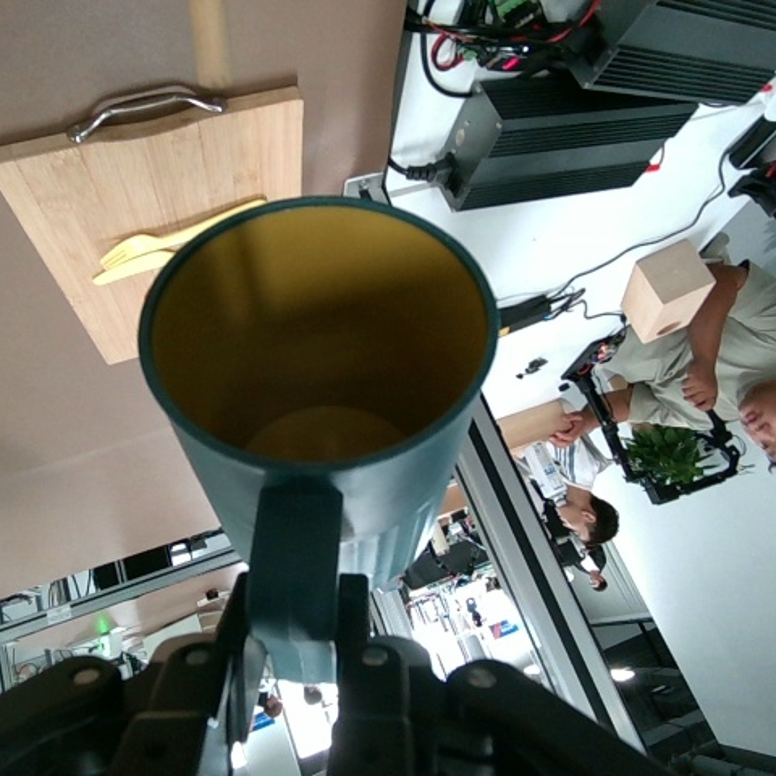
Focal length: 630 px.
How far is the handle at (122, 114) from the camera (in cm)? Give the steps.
Real size ~ 10.0 cm
Endpoints: (70, 126), (204, 97)
Size in pixels = sqrt((204 - 70)**2 + (126 - 97)**2) = 137 px
Distance from the camera = focal length * real size / size in pixels = 630 * 10.0 / 137 = 46.0 cm
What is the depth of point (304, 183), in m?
0.599
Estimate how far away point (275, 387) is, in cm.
21.7
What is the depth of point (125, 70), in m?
0.432
